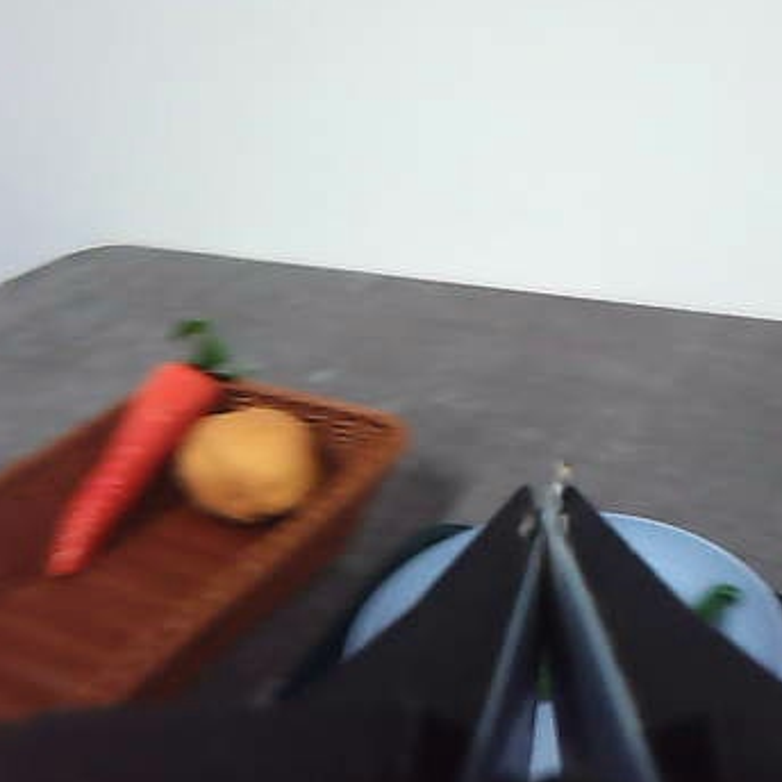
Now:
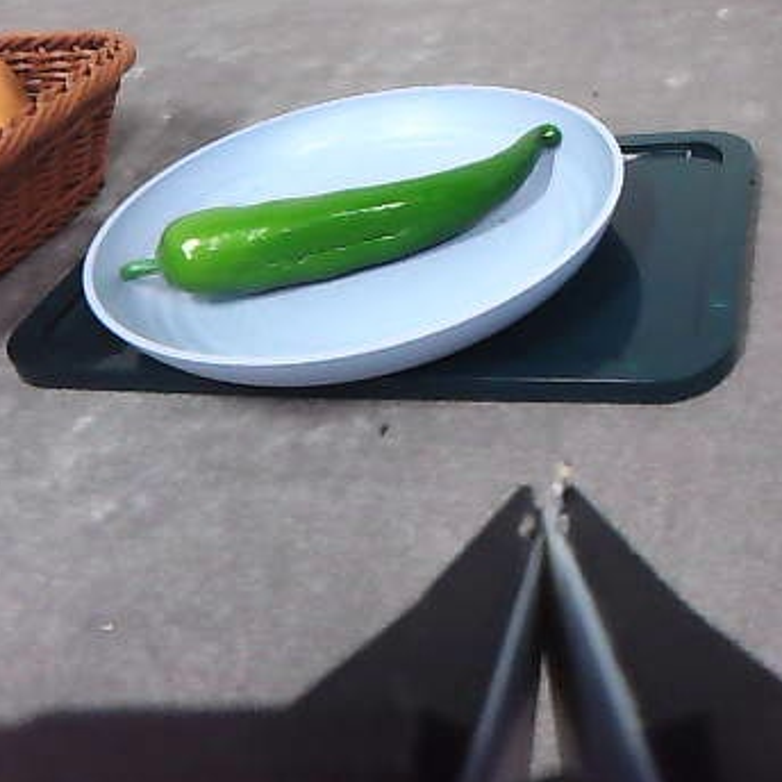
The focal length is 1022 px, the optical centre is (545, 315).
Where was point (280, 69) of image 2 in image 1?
[504, 433]
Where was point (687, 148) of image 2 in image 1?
out of view
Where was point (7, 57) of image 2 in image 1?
[306, 418]
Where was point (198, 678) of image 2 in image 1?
out of view
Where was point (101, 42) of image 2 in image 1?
[379, 424]
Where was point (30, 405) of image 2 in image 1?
hidden
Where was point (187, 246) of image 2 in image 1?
hidden
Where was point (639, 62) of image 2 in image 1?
out of view
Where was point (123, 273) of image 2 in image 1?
hidden
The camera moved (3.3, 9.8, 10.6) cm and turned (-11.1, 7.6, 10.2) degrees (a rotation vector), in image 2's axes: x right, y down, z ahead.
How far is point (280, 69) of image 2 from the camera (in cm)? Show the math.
In image 1: (504, 433)
Lens distortion: small
Without the rotation = (504, 433) rotated by (11.1, -7.6, -10.2) degrees = (372, 253)
Shift in y = 253 - 69 = 184 px
Pixels from centre = 253 - 315 = -62 px
Depth = (focal length × move down - pixels from centre × move ahead) / shift = (1022 × 9.8 - (-62) × 10.6) / 184 = (10015.6 - (-657.2)) / 184 = 10672.8 / 184 = 58.0 cm
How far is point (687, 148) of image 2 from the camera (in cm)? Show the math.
In image 1: out of view, so can't triangulate
Depth by eye ≈ 43.2 cm
